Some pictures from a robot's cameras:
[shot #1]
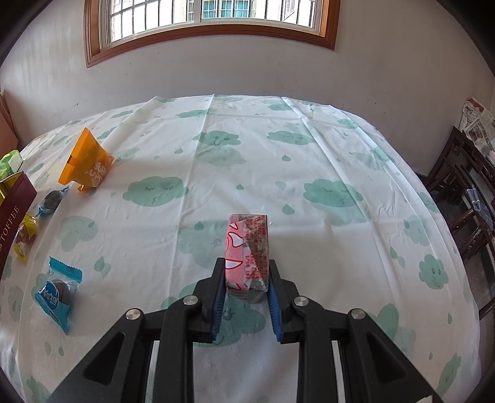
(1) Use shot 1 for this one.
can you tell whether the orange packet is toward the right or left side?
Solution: left
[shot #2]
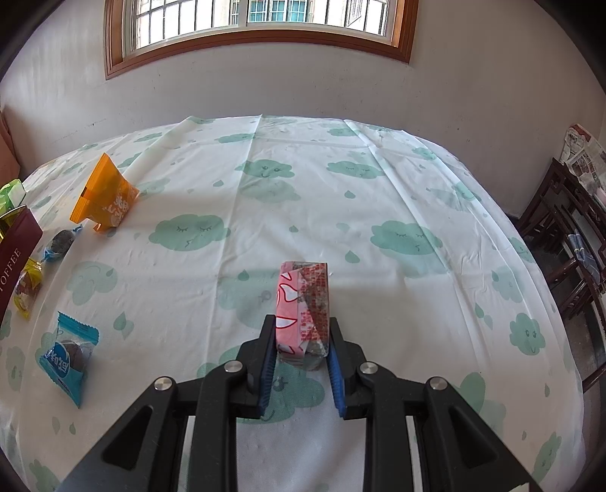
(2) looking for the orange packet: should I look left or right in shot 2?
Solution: left
